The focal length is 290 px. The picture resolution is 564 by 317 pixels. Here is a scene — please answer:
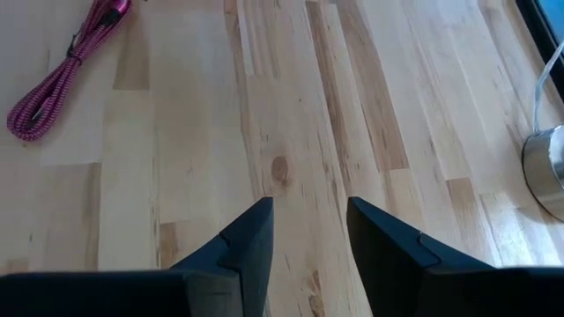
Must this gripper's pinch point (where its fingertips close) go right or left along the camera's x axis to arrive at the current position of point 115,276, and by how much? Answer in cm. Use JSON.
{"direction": "left", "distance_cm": 3.2}

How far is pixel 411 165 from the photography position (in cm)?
32.9

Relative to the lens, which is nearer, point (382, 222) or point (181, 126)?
point (382, 222)

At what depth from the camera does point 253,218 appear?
0.084 m

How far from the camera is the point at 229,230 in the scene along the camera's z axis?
0.077 metres

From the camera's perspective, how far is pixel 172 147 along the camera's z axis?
0.261 metres

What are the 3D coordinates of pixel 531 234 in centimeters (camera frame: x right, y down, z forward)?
(29.6, 9.3, 34.4)

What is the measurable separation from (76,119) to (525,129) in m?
0.542

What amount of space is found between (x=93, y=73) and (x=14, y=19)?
84mm

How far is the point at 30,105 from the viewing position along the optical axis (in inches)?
8.99

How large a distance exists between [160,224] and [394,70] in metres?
0.324

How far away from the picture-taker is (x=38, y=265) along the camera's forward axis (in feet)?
0.683

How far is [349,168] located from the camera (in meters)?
0.305

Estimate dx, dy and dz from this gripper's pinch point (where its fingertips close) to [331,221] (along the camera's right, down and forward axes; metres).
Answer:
(0.033, 0.043, 0.172)

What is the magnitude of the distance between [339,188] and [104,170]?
216 mm

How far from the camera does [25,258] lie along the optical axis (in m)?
0.207

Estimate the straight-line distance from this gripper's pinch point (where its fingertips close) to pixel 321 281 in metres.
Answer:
0.179

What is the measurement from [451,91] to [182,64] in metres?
0.342

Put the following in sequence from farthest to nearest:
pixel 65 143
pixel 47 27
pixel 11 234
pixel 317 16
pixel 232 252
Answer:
pixel 317 16 → pixel 47 27 → pixel 65 143 → pixel 11 234 → pixel 232 252

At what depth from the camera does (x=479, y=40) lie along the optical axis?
438mm

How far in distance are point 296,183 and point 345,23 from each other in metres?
0.230

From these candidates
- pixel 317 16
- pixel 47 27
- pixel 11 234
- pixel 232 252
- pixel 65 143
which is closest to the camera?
pixel 232 252

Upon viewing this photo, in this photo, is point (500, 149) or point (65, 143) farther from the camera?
point (500, 149)

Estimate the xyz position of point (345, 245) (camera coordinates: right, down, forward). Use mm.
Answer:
(56, 84, 278)

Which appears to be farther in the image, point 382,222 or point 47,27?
point 47,27

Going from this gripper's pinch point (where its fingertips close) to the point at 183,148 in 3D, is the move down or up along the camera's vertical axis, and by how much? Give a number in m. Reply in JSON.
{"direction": "up", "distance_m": 0.028}

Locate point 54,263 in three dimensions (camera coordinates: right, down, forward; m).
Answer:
(-0.174, 0.078, 0.211)
